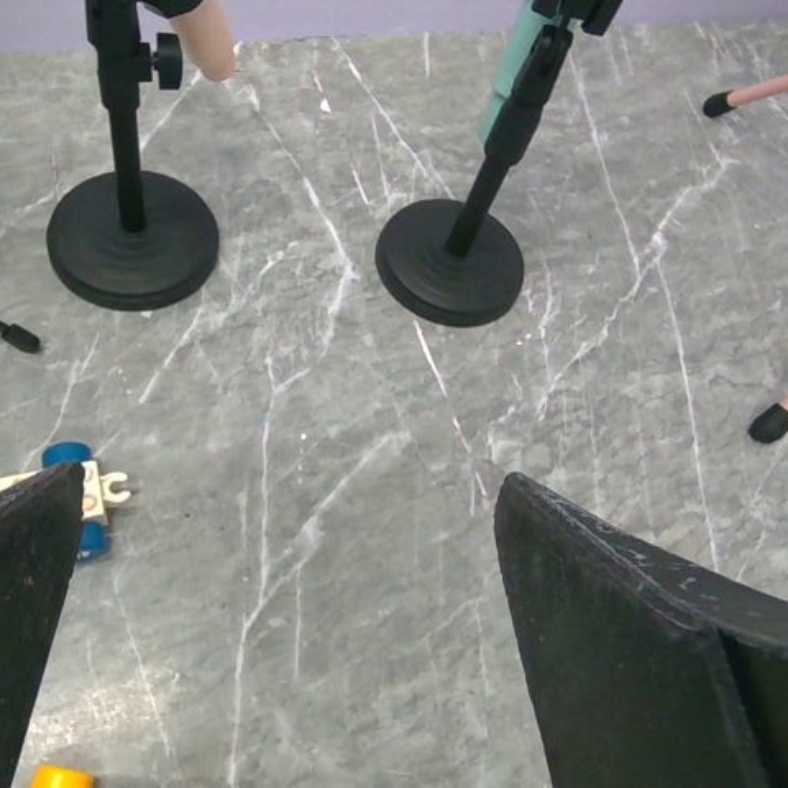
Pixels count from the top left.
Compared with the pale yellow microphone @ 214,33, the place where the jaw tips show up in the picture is lower.
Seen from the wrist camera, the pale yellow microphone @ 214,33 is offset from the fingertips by 6 centimeters to the left.
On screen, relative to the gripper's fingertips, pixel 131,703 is lower.
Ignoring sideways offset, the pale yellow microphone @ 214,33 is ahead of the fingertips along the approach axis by 35 centimeters.
